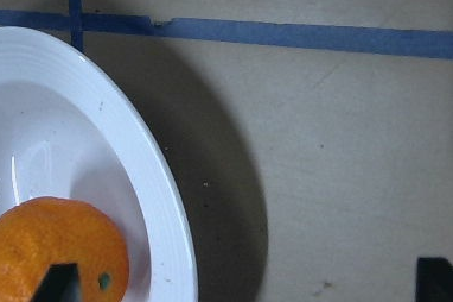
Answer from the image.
For alignment with the orange located at x=48, y=231, would you move the gripper left or right?
1: right 2: left
2
How far does the white round plate located at x=26, y=121 sit from the gripper fingertips?
1: 45.0 centimetres 2: 30.3 centimetres 3: 20.4 centimetres
3
Give the along-axis distance from the fingertip plane to the orange located at x=48, y=231.
1: 10.5 centimetres 2: 6.1 centimetres
1
